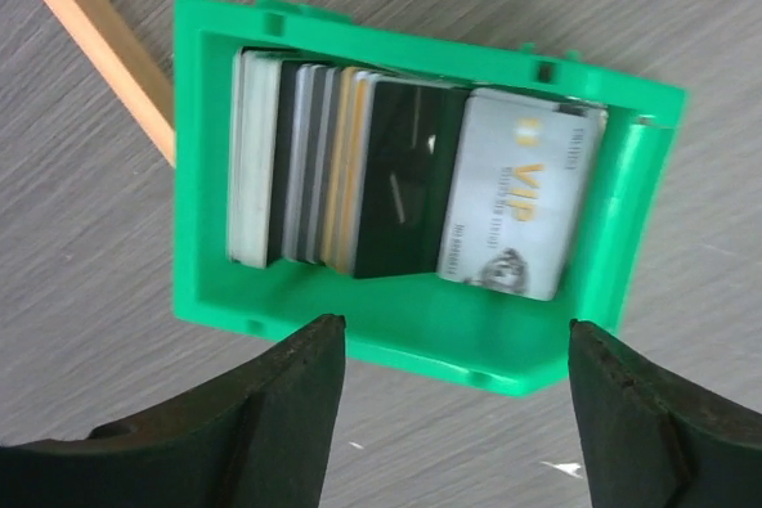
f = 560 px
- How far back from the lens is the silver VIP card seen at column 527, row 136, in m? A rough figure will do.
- 0.24 m
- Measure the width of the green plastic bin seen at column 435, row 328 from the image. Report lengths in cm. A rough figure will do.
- 12 cm
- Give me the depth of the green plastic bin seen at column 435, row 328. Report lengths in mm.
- 232 mm
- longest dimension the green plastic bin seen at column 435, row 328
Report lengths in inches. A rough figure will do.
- 7 in
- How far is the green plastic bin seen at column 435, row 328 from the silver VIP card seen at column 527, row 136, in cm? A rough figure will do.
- 9 cm
